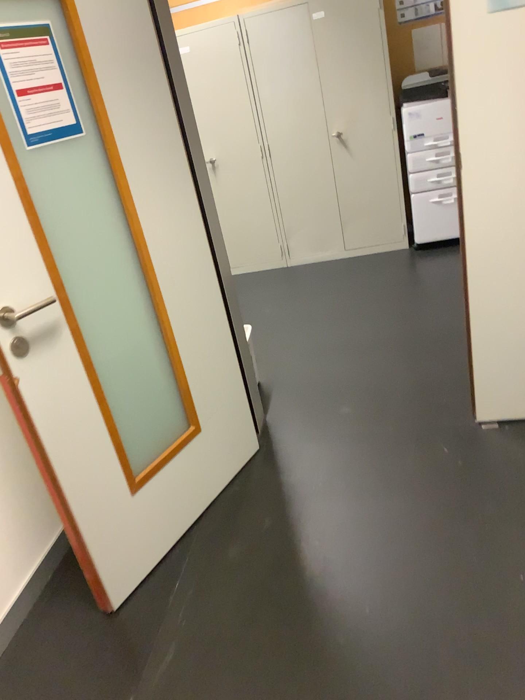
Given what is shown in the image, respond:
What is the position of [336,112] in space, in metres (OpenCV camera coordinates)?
(0.56, -1.71, 4.31)

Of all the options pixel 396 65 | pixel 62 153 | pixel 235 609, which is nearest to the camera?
pixel 62 153

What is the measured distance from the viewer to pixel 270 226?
15.7ft

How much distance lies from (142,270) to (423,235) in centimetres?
312

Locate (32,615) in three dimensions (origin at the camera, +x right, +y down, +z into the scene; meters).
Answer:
(-0.75, 0.90, 1.91)

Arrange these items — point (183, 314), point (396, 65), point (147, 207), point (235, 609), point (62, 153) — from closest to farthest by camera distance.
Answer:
1. point (62, 153)
2. point (235, 609)
3. point (147, 207)
4. point (183, 314)
5. point (396, 65)

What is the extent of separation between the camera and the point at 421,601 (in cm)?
164

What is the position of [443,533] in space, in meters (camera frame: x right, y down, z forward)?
(0.58, 0.61, 1.86)

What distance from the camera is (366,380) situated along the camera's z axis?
286 centimetres

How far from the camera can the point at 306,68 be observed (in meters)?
4.22

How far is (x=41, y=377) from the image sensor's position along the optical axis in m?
1.58

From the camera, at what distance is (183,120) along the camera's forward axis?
2.09m

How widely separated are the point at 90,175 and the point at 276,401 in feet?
4.94

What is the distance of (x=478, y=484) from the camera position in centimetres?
203

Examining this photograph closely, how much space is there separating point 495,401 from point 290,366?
121 cm

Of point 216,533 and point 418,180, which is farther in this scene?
point 418,180

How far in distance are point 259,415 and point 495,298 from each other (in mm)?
1182

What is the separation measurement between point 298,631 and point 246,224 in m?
3.65

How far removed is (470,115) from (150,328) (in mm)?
1246

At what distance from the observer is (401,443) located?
2.34 metres

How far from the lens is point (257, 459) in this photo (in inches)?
96.0

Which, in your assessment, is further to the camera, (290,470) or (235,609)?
(290,470)

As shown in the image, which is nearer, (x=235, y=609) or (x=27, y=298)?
(x=27, y=298)
